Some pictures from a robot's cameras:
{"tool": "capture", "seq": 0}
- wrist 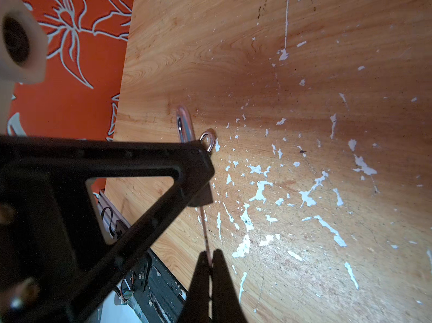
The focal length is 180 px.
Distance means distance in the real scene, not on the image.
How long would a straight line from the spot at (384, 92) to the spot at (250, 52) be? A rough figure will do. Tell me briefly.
About 16 cm.
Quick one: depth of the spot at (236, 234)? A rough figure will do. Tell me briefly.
I'd say 25 cm.
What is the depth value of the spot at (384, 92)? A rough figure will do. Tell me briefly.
Estimated at 16 cm.
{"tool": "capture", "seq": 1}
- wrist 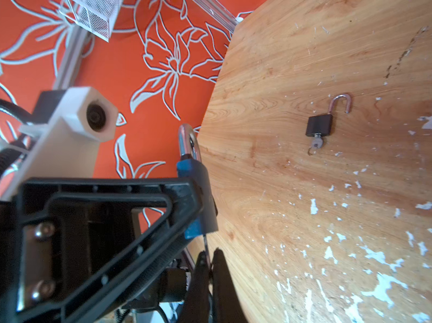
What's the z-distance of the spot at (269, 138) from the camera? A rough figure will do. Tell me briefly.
Depth: 36 cm.
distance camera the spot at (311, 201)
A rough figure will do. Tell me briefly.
About 26 cm from the camera.
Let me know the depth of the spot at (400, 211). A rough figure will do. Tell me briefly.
18 cm or so.
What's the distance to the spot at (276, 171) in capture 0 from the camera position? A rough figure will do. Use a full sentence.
The camera is 22 cm from the spot at (276, 171) in capture 0.
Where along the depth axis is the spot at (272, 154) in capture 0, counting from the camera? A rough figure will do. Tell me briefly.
22 cm, roughly.
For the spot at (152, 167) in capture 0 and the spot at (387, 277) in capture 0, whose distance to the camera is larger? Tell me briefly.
It's the spot at (387, 277) in capture 0.
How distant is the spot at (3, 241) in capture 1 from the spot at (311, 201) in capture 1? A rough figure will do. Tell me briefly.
Just about 29 cm.
